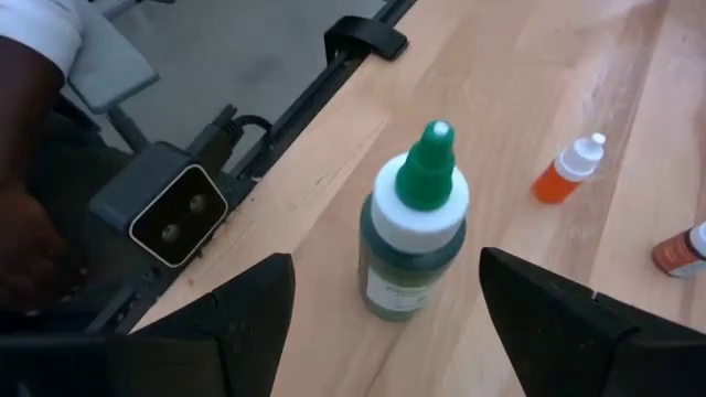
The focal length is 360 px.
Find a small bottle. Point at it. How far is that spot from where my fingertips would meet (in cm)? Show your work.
Where the fingertips would meet: at (387, 261), depth ≈ 10.9 cm
Small bottle: at (571, 167), depth ≈ 18.1 cm
Ahead = object depth − fingertip depth = 18.1 − 10.9 = 7.2 cm
Right of the fingertips ≈ 10.1 cm
Down from the fingertips ≈ -3.5 cm
Straight-line distance = √(ahead² + right² + down²) = √(7.2² + 10.1² + (-3.5)²) = 12.9 cm
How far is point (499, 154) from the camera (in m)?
0.219
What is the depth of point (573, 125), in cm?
23.1
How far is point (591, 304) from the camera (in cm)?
6.8
